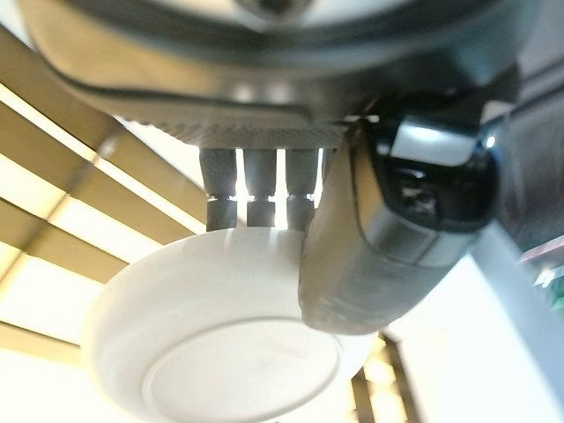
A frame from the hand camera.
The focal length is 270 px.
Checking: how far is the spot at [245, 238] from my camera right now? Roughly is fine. about 9 centimetres
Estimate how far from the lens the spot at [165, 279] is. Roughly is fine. about 9 centimetres
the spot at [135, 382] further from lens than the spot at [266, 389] no
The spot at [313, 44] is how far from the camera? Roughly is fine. about 5 centimetres
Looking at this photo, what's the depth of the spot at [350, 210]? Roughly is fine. about 5 centimetres
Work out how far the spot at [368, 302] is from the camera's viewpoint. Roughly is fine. about 7 centimetres
